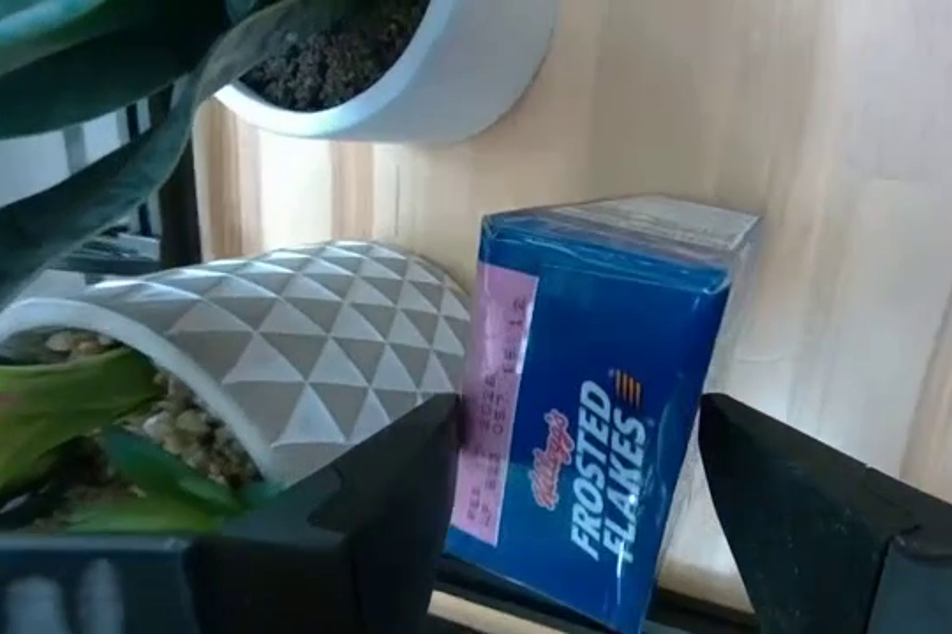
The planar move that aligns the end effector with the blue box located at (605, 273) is 0 centimetres right and 3 centimetres up.
